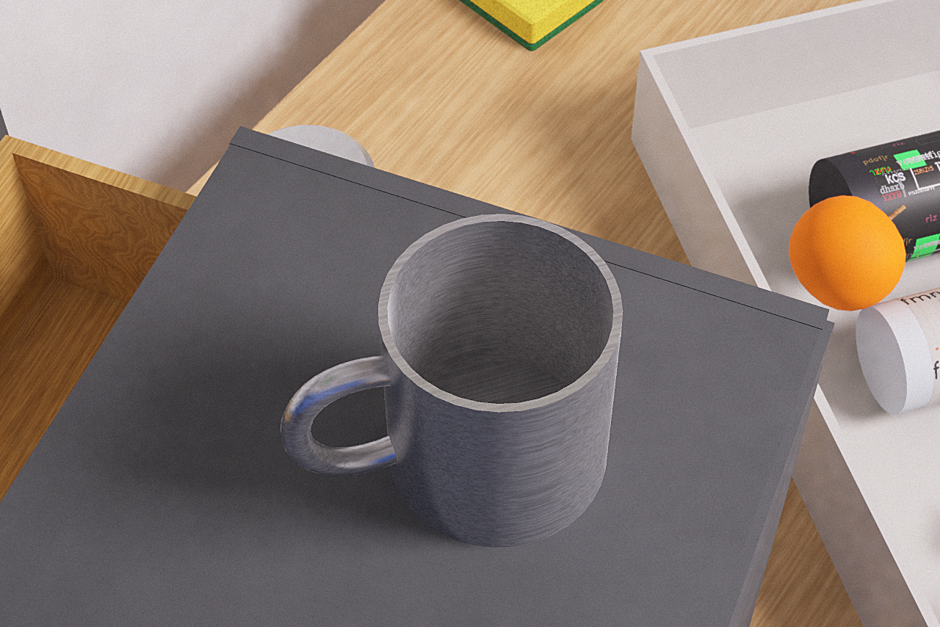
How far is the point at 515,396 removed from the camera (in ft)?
2.105

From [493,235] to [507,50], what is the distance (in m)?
0.537

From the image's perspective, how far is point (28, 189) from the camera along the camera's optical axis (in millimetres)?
779

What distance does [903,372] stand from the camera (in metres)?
0.905

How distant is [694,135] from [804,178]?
0.233 feet

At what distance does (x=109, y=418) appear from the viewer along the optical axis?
2.105ft

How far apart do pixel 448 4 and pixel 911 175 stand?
0.331 metres

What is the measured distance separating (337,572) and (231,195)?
17.4 cm

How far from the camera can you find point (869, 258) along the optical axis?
35.24 inches

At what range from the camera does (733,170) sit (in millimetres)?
1046

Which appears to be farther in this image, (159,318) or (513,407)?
(159,318)

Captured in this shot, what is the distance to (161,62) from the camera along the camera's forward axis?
1.128m

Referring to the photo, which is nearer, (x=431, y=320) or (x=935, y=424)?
(x=431, y=320)

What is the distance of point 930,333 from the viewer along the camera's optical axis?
906 mm

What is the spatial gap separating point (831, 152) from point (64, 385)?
0.491 meters

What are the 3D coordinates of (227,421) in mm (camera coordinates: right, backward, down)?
(-88, -641, 39)

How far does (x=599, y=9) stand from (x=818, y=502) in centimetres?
38.3

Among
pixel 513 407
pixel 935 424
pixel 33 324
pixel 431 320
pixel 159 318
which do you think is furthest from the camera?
pixel 935 424

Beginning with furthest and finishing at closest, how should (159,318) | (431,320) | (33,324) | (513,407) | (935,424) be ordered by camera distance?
(935,424) → (33,324) → (159,318) → (431,320) → (513,407)

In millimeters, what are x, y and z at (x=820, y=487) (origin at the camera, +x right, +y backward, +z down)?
(176, -887, 88)

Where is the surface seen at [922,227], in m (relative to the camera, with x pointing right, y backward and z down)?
(0.245, -0.958, -0.046)

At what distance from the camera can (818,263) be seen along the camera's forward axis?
0.902 metres
